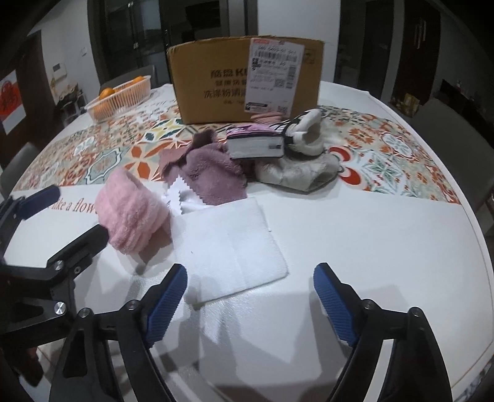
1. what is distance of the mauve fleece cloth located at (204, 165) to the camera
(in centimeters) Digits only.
19.3
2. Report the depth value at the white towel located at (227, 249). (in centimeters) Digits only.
14.9
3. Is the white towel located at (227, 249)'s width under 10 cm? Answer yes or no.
Yes
